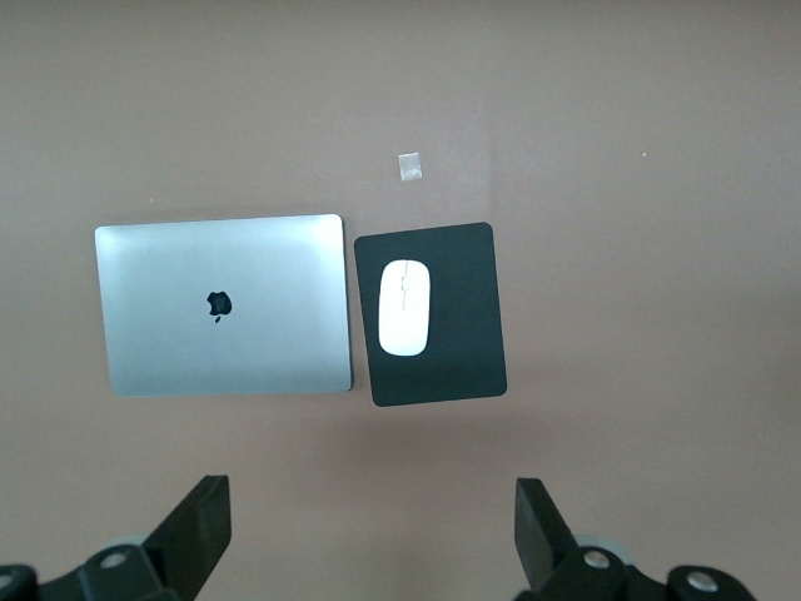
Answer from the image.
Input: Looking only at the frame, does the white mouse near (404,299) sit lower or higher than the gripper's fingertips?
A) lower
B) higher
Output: B)
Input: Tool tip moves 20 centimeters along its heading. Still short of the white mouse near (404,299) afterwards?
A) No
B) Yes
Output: B)
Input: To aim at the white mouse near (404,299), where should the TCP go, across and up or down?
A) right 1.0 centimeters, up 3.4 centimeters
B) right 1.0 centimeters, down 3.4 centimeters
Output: A)
